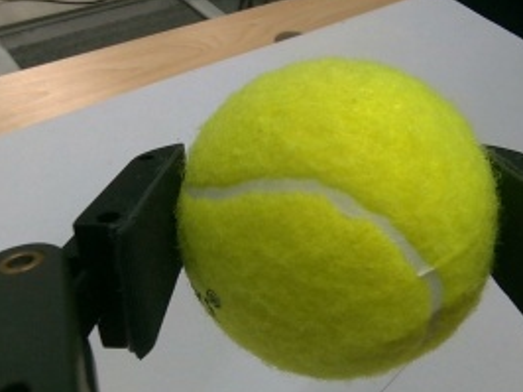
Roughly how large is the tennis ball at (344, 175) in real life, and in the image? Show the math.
Physical size ≈ 6.5 cm
Edges: (311, 374), (363, 61)
Apparent size = √((363 − 311)² + (374 − 61)²) = 317 px
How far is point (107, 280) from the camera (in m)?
0.08
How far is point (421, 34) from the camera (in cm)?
51.3
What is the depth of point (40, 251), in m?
0.08
